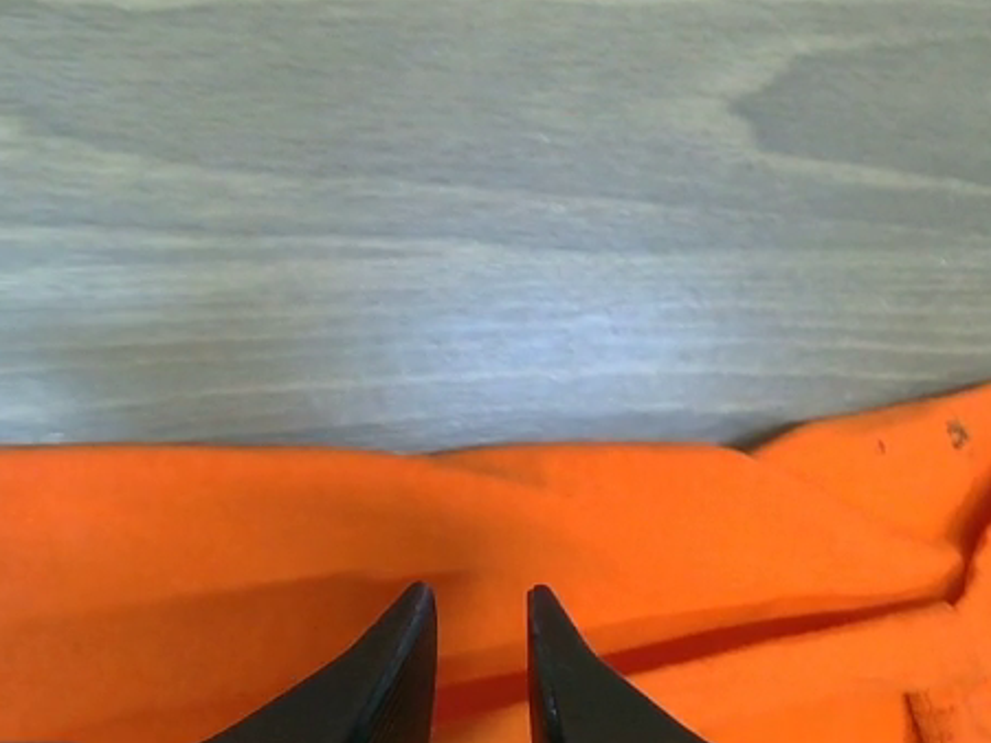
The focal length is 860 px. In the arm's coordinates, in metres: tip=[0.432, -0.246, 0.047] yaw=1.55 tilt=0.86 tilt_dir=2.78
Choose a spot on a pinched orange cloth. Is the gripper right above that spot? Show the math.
Pinched orange cloth: pixel (970, 572)
Where the gripper would land: (451, 590)
Offset right in the image ≈ 0.130 m
Offset up in the image ≈ -0.004 m
Image right, in the arm's axes = (cos(yaw), sin(yaw)) = (cos(1.55), sin(1.55)) = (0.021, 1.000)
Image up, in the arm's axes = (-sin(yaw), cos(yaw)) = (-1.000, 0.021)
Move = offset right · image right + offset up · image up = 0.130 · (0.021, 1.000) + (-0.004) · (-1.000, 0.021) = (0.007, 0.130) m
Goal = tip + move = (0.432, -0.246) + (0.007, 0.130) = (0.439, -0.116) m
Length of the move = √(0.007² + 0.130²) = 0.130 m
Lined up (within 0.02 m)? 0.130 ≥ 0.02, so no
